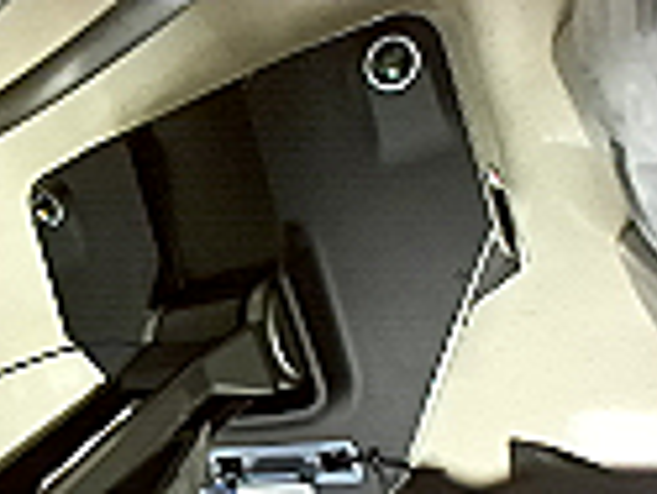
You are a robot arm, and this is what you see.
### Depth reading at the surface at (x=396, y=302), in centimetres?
53.5

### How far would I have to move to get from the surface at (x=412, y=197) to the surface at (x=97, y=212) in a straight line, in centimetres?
44.8

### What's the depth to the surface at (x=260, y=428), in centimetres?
61.1

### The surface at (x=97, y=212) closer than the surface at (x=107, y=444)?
No

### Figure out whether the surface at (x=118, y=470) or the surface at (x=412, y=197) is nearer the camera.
surface at (x=118, y=470)

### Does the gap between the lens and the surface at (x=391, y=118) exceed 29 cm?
Yes

